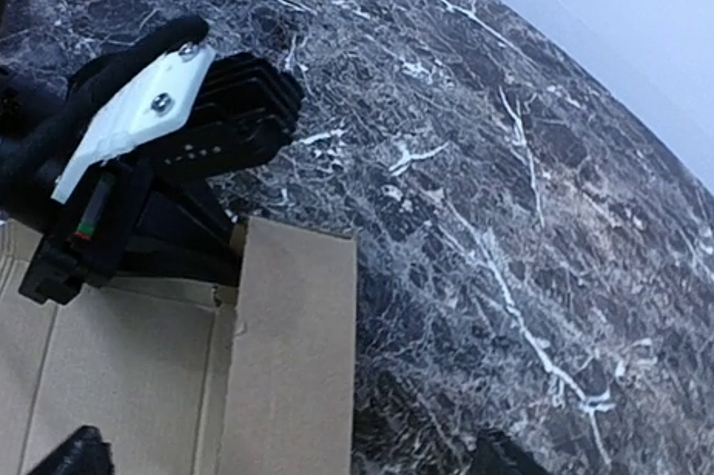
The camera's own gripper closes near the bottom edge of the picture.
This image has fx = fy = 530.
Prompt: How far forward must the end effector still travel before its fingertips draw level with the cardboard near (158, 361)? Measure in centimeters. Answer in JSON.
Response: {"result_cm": 14.6}

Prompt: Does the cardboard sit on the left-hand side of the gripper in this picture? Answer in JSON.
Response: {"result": true}

